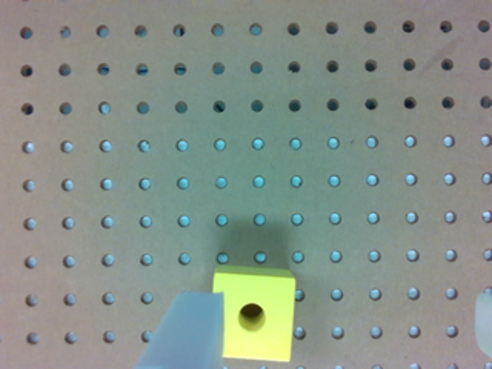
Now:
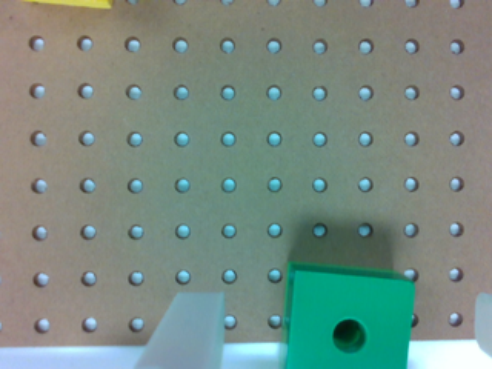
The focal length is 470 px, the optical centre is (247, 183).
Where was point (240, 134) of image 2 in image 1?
out of view
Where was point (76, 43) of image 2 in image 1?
out of view
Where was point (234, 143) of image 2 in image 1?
out of view
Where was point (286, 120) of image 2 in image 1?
out of view
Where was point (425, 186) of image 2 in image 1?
out of view
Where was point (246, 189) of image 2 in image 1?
out of view
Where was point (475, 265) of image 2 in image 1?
out of view
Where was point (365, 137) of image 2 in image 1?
out of view
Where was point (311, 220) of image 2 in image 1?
out of view
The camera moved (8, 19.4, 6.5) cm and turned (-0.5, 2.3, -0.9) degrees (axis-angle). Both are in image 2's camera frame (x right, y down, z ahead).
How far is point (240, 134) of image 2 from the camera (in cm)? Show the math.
Same point in image 1: out of view, so can't triangulate
Estimated depth ≈ 25.0 cm
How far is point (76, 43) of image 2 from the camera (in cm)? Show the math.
Same point in image 1: out of view, so can't triangulate
Estimated depth ≈ 24.6 cm
